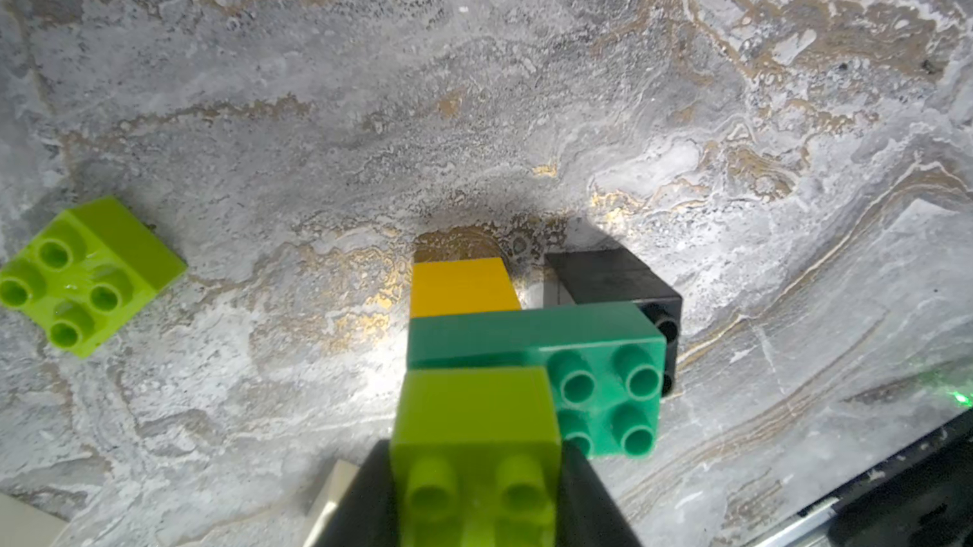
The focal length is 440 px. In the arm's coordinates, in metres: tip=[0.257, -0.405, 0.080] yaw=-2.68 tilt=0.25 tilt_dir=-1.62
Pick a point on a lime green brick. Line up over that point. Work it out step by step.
Lime green brick: at (96, 265)
Spot straight below the gripper: (481, 473)
Gap right in the picture ≈ -0.103 m
Gap up in the picture ≈ 0.032 m
Picture right, in the arm's axes = (cos(yaw), sin(yaw)) = (cos(-2.68), sin(-2.68)) = (-0.895, -0.445)
Picture up, in the arm's axes = (-sin(yaw), cos(yaw)) = (0.445, -0.895)
Move = gap right × picture right + gap up × picture up = -0.103 × (-0.895, -0.445) + 0.032 × (0.445, -0.895) = (0.106, 0.017) m
Goal = tip + move = (0.257, -0.405) + (0.106, 0.017) = (0.363, -0.388) m
Distance to move = √(0.106² + 0.017²) = 0.107 m
Lined up before moving (within 0.02 m)? 0.107 ≥ 0.02, so no
